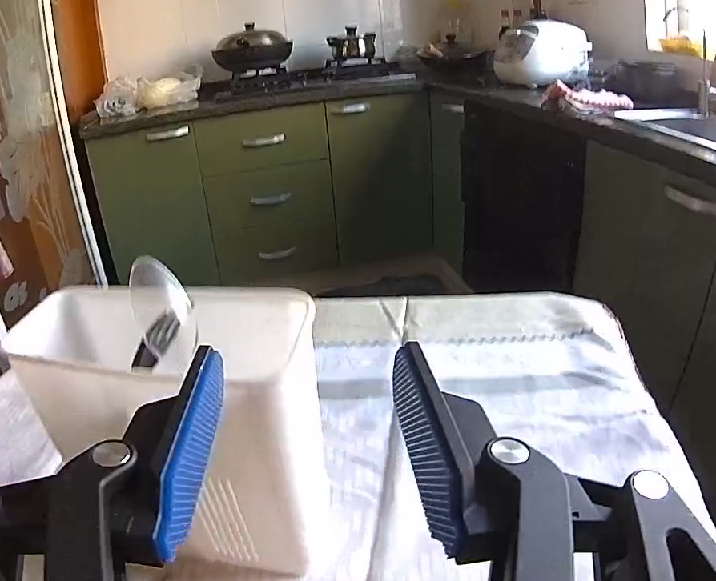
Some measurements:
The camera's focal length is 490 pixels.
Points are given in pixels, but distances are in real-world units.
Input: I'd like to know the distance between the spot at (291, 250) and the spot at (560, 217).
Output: The distance is about 1.067 m.
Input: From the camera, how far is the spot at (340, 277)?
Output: The spot at (340, 277) sits about 1.993 m away.
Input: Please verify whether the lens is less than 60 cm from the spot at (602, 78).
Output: no
